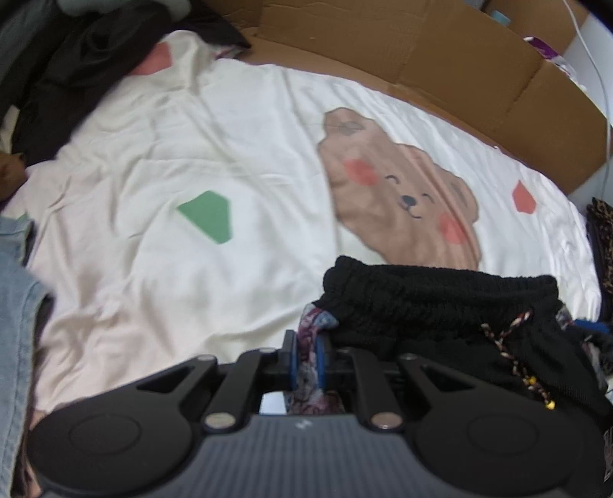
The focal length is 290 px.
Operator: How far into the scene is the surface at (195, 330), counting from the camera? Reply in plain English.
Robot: Maybe 0.182 m.
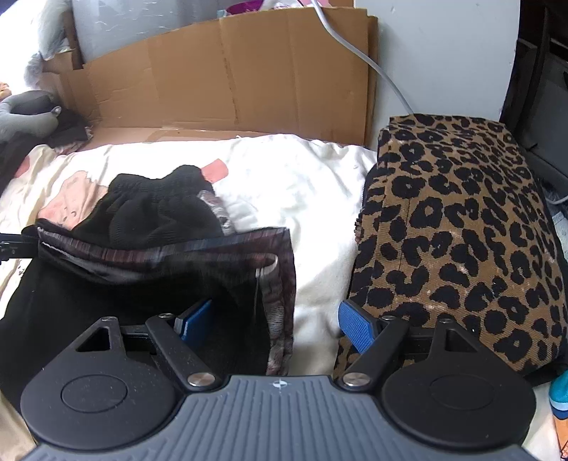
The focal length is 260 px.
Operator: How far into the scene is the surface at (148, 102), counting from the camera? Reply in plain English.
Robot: Maybe 0.487 m.
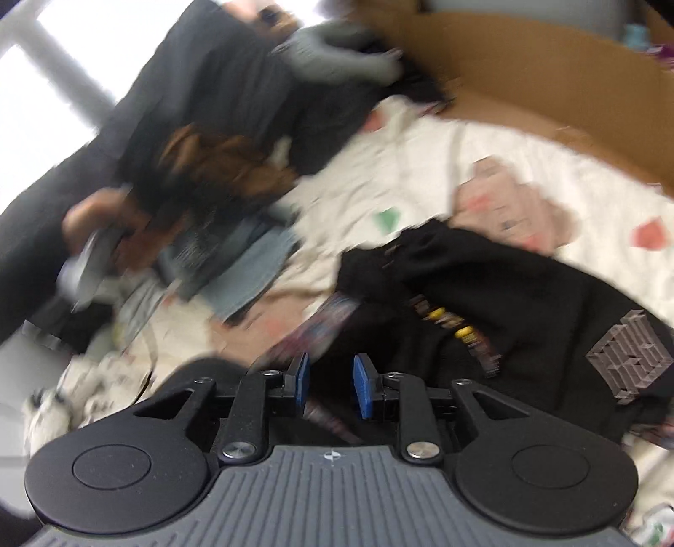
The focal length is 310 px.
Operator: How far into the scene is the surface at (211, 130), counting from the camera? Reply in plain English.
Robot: Maybe 0.634 m.
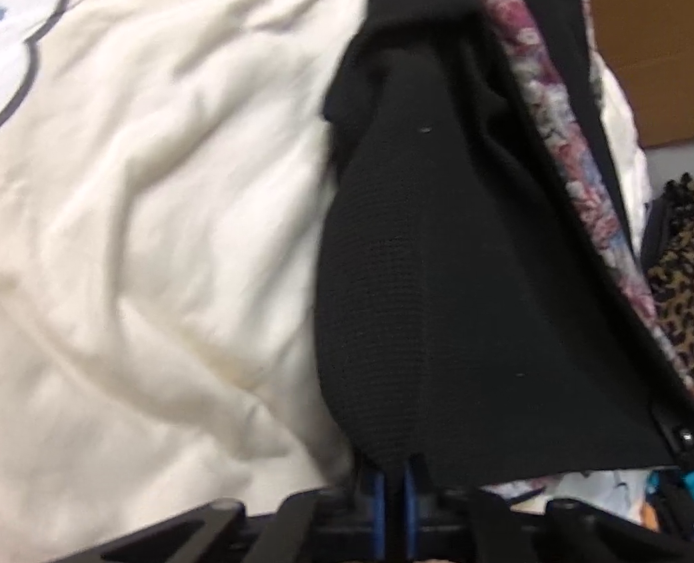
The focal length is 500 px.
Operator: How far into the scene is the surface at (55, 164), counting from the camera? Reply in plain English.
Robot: Maybe 0.143 m.
